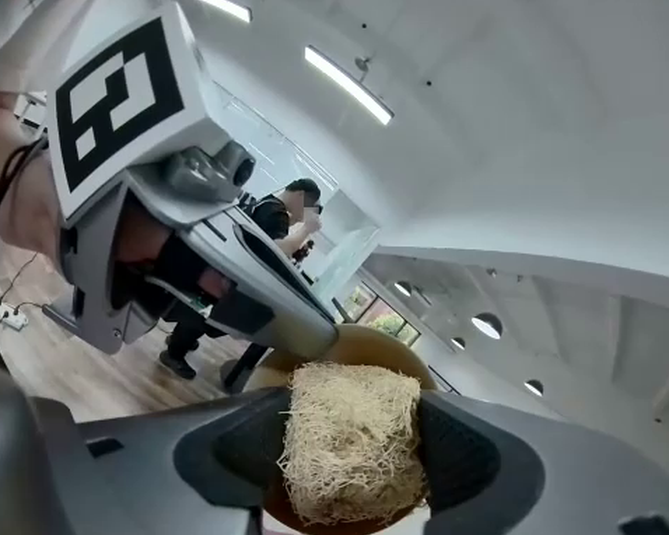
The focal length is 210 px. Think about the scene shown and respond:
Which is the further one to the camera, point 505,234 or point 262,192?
point 262,192

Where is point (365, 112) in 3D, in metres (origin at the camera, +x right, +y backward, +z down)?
(0.439, -2.959, -2.435)

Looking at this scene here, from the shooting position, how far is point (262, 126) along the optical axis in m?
3.03

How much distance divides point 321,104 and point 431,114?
176.9 cm

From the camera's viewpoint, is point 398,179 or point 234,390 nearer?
point 234,390

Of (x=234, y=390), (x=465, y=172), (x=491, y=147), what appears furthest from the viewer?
(x=465, y=172)

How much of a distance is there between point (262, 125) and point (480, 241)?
11.300 feet

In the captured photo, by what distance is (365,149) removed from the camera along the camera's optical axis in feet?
10.81

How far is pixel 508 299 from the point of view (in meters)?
4.02

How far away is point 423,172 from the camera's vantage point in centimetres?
332.6

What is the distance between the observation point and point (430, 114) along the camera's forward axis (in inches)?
93.97

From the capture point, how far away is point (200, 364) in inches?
61.39

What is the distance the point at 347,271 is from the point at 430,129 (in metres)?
2.48

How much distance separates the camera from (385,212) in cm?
347.7

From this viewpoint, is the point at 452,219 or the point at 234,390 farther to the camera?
the point at 452,219

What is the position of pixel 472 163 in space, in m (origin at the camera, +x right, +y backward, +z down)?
(1.860, -2.466, -1.500)

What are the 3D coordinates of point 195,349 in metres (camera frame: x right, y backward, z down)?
(-1.264, -1.657, 0.699)

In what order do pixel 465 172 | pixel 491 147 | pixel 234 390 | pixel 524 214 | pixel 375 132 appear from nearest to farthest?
pixel 524 214 → pixel 234 390 → pixel 491 147 → pixel 465 172 → pixel 375 132

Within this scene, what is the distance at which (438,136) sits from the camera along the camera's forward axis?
2567 mm

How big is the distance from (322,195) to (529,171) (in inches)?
109.31

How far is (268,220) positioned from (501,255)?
163.9cm

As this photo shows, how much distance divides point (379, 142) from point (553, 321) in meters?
5.06

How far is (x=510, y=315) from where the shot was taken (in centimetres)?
439.7
